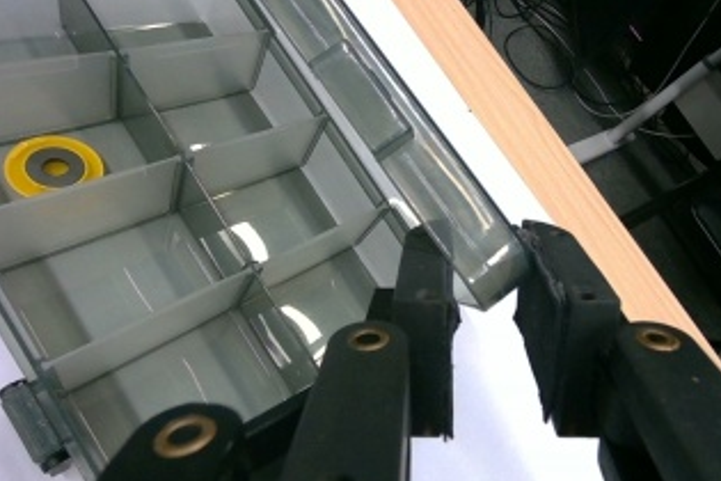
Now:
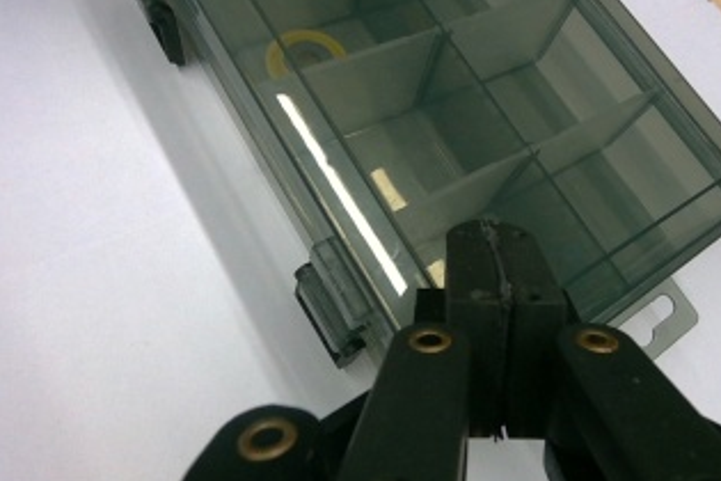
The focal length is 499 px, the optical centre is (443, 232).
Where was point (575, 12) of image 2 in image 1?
[324, 135]
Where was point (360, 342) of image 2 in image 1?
[63, 454]
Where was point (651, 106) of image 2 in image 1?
[381, 219]
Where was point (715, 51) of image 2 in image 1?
[468, 156]
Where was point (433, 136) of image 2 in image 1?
[189, 237]
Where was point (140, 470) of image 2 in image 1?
out of view
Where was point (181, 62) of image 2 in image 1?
out of view
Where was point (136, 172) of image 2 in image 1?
out of view
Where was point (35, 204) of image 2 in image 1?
out of view
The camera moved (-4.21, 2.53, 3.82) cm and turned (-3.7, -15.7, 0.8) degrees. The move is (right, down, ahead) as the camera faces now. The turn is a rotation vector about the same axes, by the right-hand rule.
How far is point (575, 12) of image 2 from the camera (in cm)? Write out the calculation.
In image 1: (324, 135)
Lens distortion: small
With the camera's turn undone = (324, 135) rotated by (3.7, 15.7, -0.8) degrees = (461, 105)
Disparity in x = 461 - 575 = -114 px
Pixels from centre = 461 - 443 = 18 px
Depth = (focal length · move right - pixels from centre · move ahead) / disparity = (499 · (-4.21) - 18 · 3.82) / (-114) = (-2100.79 - 68.76) / (-114) = -2169.55 / (-114) = 19.0 cm
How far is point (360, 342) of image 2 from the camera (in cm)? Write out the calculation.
In image 1: (63, 454)
Lens distortion: small
With the camera's turn undone = (63, 454) rotated by (3.7, 15.7, -0.8) degrees = (254, 392)
Disparity in x = 254 - 360 = -106 px
Pixels from centre = 254 - 443 = -189 px
Depth = (focal length · move right - pixels from centre · move ahead) / disparity = (499 · (-4.21) - (-189) · 3.82) / (-106) = (-2100.79 - (-721.98)) / (-106) = -1378.81 / (-106) = 13.0 cm
